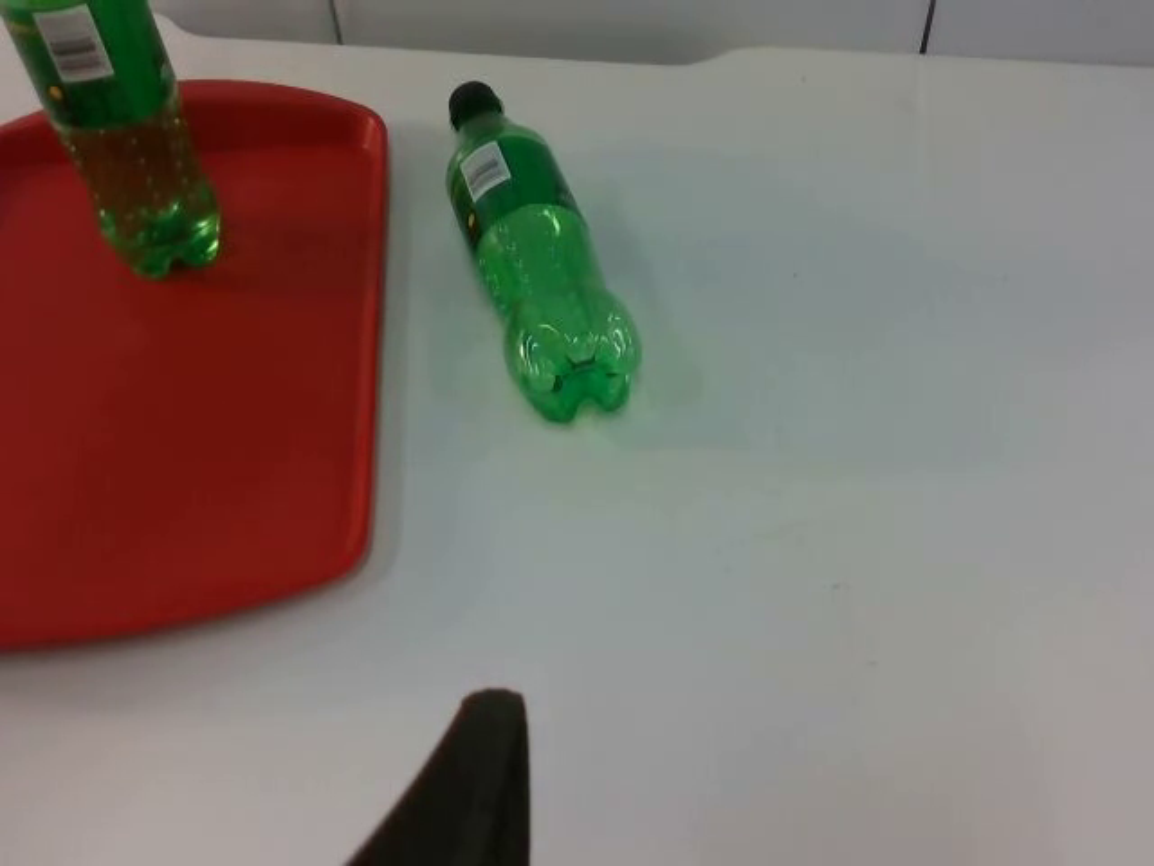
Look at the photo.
Operator: To place the tray located at 190,414 at the horizontal centre of the image, should we move it left or right?
a: left b: right
Robot: b
Operator: Is the bottle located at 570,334 too wide to fit in a gripper that opens to 2 cm?
a: No b: Yes
Robot: b
Operator: In this wrist-camera shot, is the tray located at 190,414 to the right or the left of the bottle?
a: right b: left
Robot: b
